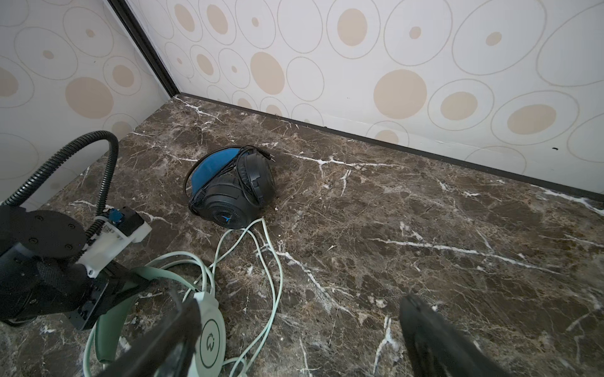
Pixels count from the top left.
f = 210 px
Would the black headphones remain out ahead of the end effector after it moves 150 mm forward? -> Yes
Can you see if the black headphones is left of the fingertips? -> Yes
